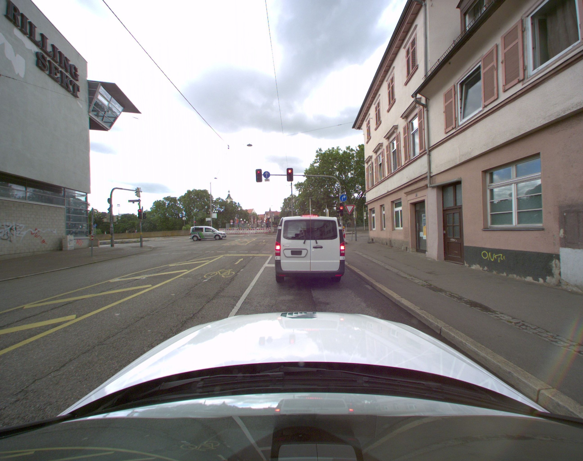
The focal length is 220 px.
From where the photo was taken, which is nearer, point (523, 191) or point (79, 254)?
point (523, 191)

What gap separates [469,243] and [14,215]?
24.6 metres

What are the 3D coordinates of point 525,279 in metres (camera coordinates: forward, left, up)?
(5.64, -5.94, -1.27)

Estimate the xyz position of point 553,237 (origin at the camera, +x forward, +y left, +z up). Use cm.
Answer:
(501, -592, -18)

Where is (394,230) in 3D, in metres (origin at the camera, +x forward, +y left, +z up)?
(13.40, -6.08, -0.08)

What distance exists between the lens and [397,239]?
12.5 meters

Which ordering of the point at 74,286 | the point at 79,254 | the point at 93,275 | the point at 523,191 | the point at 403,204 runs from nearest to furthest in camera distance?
the point at 523,191 < the point at 74,286 < the point at 93,275 < the point at 403,204 < the point at 79,254

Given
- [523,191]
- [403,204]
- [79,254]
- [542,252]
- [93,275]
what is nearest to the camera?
[542,252]

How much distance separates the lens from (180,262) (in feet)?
33.8

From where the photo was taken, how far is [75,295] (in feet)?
17.3

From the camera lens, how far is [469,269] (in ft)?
24.0

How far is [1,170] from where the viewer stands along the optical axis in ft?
39.5

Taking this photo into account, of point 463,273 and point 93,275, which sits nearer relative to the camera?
point 463,273

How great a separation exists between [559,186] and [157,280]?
10.6m

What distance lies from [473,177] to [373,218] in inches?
375

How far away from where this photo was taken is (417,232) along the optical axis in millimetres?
11271

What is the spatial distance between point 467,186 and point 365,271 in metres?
4.44

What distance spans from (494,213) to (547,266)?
6.72ft

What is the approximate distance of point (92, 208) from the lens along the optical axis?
19.9 meters

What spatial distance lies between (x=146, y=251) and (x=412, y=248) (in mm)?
18801

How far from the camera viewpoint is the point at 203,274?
750 centimetres

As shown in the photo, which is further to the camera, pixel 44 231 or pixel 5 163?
pixel 44 231

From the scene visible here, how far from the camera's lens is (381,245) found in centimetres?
1501
